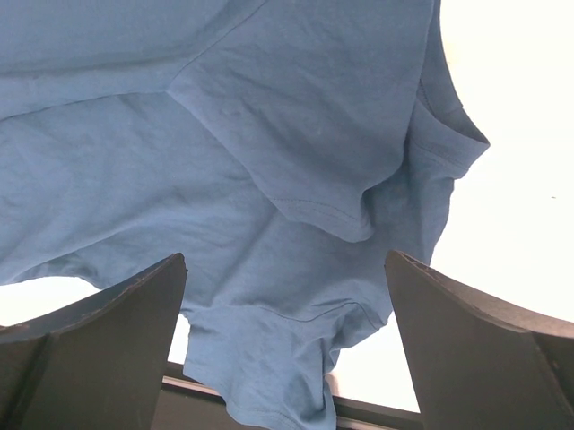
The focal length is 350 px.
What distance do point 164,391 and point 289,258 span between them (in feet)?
0.78

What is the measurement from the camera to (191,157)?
282mm

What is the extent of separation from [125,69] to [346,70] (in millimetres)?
171

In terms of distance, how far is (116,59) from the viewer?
0.905 feet

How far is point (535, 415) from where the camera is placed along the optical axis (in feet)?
0.21

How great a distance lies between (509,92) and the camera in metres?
0.21

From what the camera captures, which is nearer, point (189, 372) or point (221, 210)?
point (221, 210)

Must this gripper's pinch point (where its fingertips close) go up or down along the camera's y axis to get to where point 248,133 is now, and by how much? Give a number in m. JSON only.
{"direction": "up", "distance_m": 0.072}

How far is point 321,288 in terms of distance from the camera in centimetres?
24.5

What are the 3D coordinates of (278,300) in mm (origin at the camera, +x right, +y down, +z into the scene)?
(-9, 64, 265)

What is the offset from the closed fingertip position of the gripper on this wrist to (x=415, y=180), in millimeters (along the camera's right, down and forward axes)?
(79, -39, 67)

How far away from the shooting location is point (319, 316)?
25.2cm

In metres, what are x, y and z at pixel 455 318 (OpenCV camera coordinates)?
(0.043, 0.026, 0.090)

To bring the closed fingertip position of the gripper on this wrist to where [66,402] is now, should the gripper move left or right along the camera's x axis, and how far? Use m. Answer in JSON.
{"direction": "left", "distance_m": 0.044}

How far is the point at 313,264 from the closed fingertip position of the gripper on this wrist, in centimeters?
10.5

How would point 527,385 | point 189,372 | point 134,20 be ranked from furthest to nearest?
point 189,372
point 134,20
point 527,385

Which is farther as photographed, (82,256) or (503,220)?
(82,256)

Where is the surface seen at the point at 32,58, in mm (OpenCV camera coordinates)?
(-228, -139, 307)

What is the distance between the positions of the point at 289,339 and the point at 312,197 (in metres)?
0.12

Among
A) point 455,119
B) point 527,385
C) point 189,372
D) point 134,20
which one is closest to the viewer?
point 527,385

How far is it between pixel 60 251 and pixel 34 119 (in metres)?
0.13

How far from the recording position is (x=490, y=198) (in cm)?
22.6

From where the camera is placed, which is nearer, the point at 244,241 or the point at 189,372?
the point at 244,241

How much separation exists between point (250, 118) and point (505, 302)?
0.19 meters

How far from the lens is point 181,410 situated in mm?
369

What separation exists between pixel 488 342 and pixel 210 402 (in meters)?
0.35

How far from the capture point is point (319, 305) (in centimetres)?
24.6
